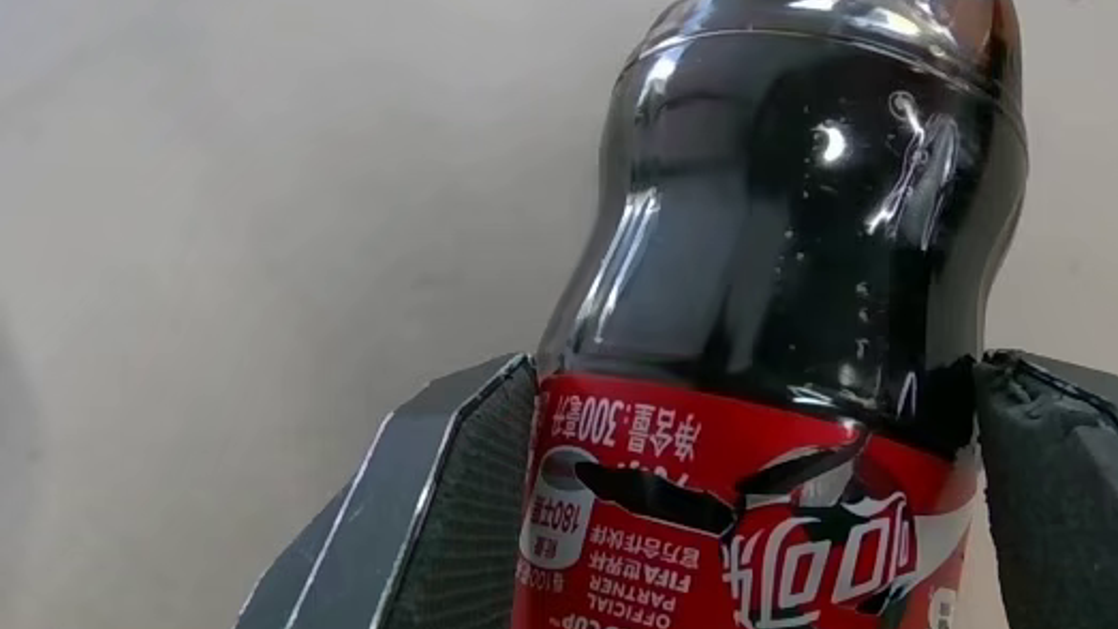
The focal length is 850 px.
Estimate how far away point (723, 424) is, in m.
0.09
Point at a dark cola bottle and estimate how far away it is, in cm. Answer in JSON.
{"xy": [753, 473], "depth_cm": 8.8}
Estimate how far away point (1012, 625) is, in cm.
8.9
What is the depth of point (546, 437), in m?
0.10
